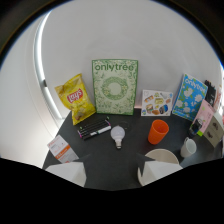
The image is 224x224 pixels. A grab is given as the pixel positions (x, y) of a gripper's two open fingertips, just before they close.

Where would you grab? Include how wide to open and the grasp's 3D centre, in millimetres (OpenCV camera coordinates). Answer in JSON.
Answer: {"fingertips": [[148, 126], [167, 136]], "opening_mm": 90, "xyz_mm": [185, 75, 312]}

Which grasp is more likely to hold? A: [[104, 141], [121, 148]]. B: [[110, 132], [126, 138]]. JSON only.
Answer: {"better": "B", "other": "misses"}

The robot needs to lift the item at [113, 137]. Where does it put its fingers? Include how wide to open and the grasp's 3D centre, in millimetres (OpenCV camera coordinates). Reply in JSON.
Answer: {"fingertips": [[108, 135], [125, 140]], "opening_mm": 73, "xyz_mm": [19, 99, 335]}

